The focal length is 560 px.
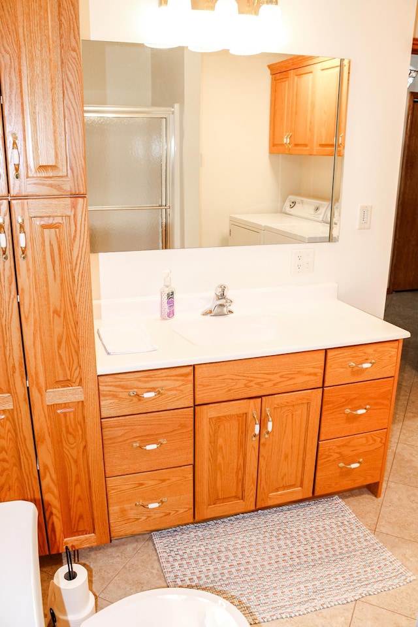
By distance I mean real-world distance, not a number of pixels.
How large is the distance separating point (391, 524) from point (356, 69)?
1889 mm

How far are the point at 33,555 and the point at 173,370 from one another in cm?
86

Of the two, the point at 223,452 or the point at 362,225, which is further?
the point at 362,225

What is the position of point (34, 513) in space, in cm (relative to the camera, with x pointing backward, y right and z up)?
(-120, -37, -43)

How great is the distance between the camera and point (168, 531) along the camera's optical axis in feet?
7.16

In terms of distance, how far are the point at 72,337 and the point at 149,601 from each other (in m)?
0.80

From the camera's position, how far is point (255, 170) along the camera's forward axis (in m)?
2.34

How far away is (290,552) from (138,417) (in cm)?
78

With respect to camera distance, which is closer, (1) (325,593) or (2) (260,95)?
(1) (325,593)

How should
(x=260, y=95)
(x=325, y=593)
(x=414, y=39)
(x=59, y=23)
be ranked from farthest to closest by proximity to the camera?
(x=414, y=39) > (x=260, y=95) > (x=325, y=593) > (x=59, y=23)

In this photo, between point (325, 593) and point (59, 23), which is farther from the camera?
point (325, 593)

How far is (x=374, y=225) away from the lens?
260 centimetres

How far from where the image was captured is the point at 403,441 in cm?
289

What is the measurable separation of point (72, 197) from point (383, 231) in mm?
1563

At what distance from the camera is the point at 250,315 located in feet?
7.73

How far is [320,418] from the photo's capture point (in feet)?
7.10

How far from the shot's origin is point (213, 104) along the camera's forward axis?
2.19 metres

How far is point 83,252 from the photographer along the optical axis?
1698mm

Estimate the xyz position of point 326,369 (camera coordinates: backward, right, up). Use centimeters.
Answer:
(-210, 44, -21)

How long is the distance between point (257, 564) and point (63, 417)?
2.91 feet

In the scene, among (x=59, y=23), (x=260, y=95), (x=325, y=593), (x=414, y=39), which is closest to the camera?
(x=59, y=23)

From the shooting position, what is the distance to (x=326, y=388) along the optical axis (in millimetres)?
2135

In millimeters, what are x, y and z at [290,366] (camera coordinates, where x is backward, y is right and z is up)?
(-2041, 298, -195)
